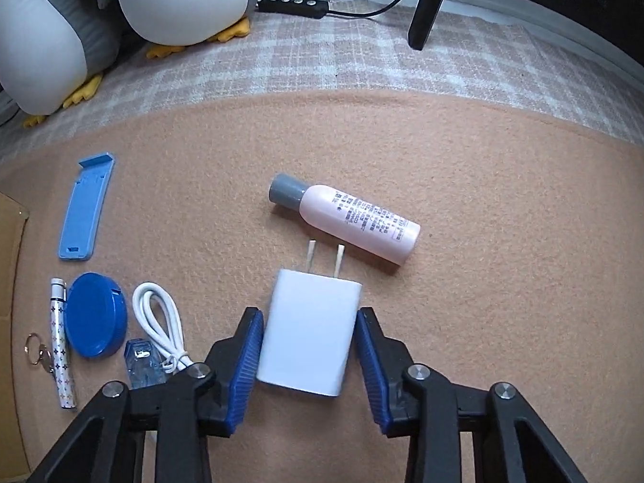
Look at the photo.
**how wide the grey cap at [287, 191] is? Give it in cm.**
Somewhere near 1.7cm.

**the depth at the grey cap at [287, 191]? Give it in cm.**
Depth: 13.4cm.

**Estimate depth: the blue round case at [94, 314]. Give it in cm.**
Estimated at 12.7cm.

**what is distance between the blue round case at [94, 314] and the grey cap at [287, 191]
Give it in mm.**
Estimated: 125mm.

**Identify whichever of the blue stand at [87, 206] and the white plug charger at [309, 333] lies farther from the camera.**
That would be the blue stand.

